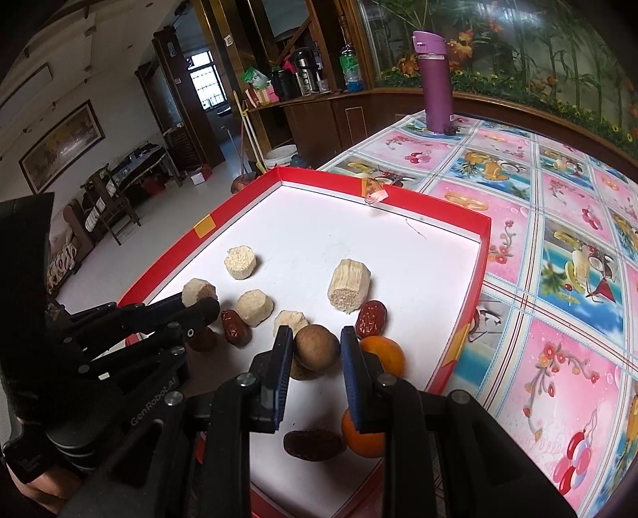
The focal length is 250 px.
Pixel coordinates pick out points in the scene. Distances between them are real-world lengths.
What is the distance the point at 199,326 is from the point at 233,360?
0.04 metres

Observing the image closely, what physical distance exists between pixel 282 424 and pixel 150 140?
16.962ft

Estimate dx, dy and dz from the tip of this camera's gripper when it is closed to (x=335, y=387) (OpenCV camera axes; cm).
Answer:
(1.0, 3.4, 0.5)

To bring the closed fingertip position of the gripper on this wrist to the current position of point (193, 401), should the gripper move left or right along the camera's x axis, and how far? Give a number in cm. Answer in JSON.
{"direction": "left", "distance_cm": 4.2}

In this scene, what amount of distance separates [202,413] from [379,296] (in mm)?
141

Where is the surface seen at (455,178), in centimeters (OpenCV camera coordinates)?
(18.3, -12.0, 27.0)

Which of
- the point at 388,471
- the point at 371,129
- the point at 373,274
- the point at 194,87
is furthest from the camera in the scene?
the point at 194,87

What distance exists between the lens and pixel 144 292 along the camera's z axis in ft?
0.69

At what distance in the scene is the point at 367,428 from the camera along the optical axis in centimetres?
6.4

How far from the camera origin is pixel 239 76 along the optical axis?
4.754 ft

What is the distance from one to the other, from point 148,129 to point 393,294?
5.18m

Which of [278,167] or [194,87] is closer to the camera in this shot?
[278,167]

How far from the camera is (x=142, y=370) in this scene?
0.288 ft

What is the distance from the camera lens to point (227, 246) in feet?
0.82

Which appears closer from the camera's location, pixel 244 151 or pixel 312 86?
pixel 312 86

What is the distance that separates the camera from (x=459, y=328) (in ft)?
0.43

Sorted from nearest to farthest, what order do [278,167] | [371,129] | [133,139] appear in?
[278,167] < [371,129] < [133,139]

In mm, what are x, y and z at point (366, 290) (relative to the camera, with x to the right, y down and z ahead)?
(34, 14, 162)

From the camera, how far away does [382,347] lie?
12.1 centimetres

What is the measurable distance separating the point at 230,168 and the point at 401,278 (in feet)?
10.60

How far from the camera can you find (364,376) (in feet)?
0.27

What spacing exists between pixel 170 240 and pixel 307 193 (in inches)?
82.92

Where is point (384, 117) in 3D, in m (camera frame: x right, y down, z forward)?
(0.397, -0.885, 1.193)

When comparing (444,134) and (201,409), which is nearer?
(201,409)

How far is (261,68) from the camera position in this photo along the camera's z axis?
1.48 metres

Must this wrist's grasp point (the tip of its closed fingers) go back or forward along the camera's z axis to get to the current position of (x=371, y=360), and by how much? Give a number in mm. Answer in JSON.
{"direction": "back", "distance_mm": 36}

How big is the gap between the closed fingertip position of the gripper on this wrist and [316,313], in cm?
4.5
